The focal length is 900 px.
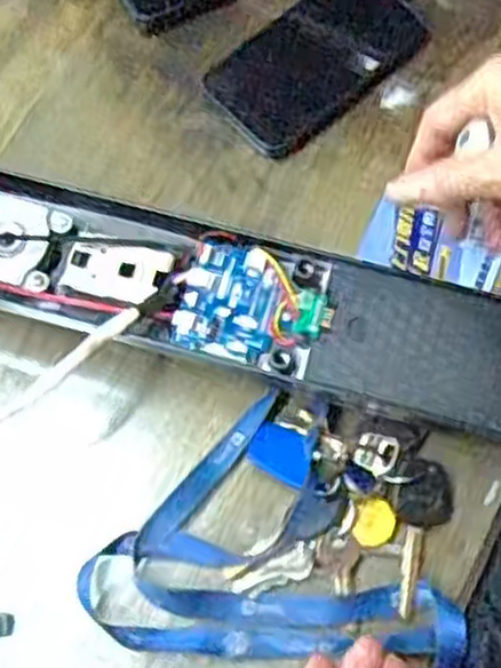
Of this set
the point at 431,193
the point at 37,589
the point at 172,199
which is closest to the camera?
the point at 431,193

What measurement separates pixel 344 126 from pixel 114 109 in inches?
5.98

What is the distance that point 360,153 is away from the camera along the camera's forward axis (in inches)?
22.68

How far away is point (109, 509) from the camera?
0.511m

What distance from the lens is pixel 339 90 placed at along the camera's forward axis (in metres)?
0.583

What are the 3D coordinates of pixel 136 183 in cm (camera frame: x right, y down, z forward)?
(-7.3, -9.7, 57.2)

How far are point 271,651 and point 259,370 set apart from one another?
0.142 m

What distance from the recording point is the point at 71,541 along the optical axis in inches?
19.83

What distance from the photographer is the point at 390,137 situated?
1.900 feet

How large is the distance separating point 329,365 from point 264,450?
71 millimetres

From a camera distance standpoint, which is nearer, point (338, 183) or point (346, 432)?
point (346, 432)

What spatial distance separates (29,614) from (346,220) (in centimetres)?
29.0

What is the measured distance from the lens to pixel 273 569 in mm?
477

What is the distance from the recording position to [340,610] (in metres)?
0.473

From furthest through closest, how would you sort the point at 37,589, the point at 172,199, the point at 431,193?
1. the point at 172,199
2. the point at 37,589
3. the point at 431,193

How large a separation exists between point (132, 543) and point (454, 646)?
17.0 centimetres

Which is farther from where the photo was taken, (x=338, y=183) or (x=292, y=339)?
(x=338, y=183)

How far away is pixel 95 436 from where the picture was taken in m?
0.523

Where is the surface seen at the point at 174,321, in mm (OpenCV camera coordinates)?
(-40, -6, 468)

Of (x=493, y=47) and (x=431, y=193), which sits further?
(x=493, y=47)

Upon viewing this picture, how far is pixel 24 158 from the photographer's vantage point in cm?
57.8

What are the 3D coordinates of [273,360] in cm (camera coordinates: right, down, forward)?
(1.2, 1.3, 46.0)

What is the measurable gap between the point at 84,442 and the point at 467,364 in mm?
219
